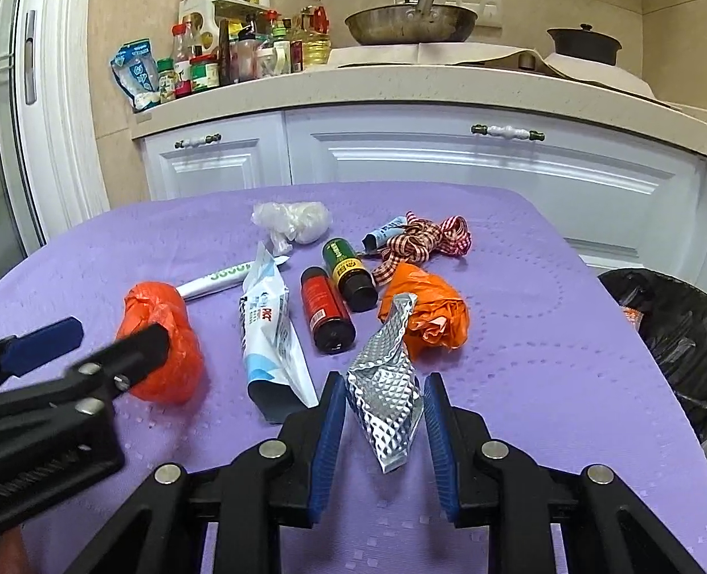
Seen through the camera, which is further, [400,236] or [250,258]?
[250,258]

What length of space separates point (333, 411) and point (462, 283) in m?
0.167

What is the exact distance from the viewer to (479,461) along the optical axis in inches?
2.74

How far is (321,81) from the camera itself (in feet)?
1.702

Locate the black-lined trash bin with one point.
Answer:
[693,340]

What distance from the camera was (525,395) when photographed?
15.2 centimetres

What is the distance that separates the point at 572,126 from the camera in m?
0.444

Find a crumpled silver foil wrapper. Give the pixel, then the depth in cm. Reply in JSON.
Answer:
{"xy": [385, 391], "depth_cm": 12.5}

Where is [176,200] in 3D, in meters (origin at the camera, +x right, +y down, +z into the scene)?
(-0.296, -0.144, 0.519)

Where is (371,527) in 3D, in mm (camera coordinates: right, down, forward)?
(5, 89, 109)

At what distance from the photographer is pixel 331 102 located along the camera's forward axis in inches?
21.40

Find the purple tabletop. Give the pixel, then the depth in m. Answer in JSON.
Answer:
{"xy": [556, 363], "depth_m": 0.167}

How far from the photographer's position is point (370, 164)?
1.959 ft

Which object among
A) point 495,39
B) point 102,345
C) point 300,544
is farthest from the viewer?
point 495,39

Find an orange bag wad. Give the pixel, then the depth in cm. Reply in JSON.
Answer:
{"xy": [428, 308], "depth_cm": 16.7}

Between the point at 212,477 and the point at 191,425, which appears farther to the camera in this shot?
the point at 191,425

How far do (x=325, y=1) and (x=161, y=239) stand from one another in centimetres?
103.5

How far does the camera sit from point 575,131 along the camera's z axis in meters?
0.447

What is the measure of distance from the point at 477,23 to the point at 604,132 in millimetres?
646

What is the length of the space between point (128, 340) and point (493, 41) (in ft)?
3.797

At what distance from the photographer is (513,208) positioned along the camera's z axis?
1.236 feet
